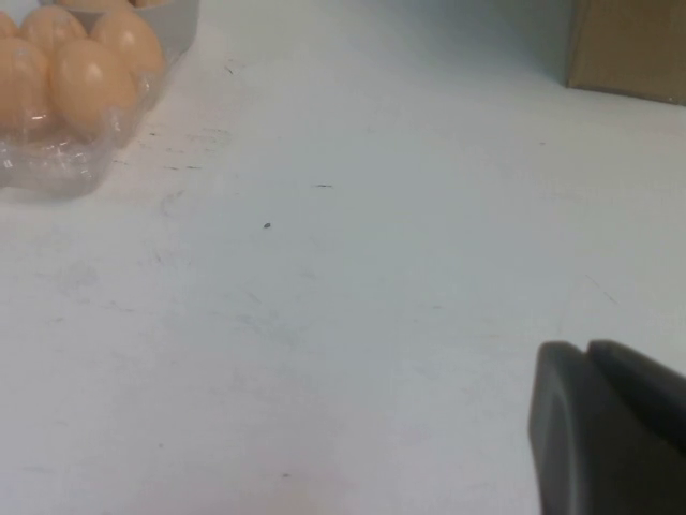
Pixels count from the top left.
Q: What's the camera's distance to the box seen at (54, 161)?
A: Approx. 36.7 cm.
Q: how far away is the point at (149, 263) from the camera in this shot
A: Approx. 32.1 cm.
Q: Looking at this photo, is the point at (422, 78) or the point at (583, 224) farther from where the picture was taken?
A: The point at (422, 78).
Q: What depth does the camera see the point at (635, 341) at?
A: Approx. 28.1 cm.
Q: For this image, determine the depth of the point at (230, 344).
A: Approx. 28.2 cm.
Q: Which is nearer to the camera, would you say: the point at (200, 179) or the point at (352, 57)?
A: The point at (200, 179).
